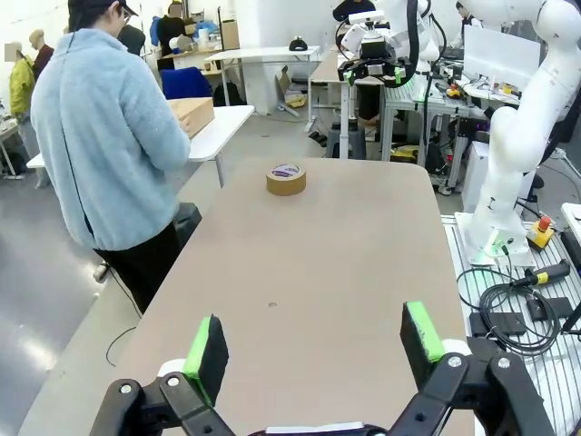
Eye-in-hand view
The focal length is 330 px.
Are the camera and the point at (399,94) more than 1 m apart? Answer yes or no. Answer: Yes
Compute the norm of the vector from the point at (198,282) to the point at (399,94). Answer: Roughly 2.04 m
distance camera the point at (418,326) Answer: Roughly 0.11 m
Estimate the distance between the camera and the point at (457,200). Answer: Roughly 2.33 m
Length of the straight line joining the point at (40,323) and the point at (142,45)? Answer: Roughly 3.91 m
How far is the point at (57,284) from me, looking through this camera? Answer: Roughly 1.84 m
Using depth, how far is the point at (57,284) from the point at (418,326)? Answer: Roughly 2.41 m
